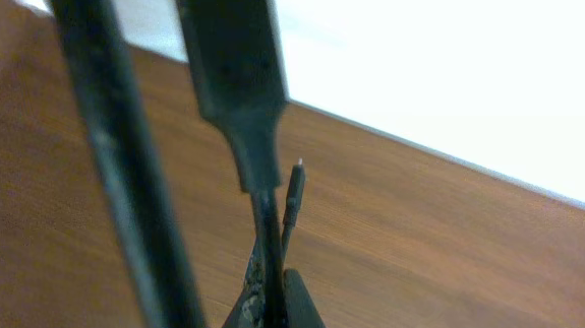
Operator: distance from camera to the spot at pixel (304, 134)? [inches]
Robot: 16.3 inches
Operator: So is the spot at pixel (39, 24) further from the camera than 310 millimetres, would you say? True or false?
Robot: true
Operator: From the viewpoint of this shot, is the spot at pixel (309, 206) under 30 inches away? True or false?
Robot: true
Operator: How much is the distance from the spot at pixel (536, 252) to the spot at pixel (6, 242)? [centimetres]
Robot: 60.0 centimetres
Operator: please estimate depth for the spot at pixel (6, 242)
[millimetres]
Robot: 350 millimetres
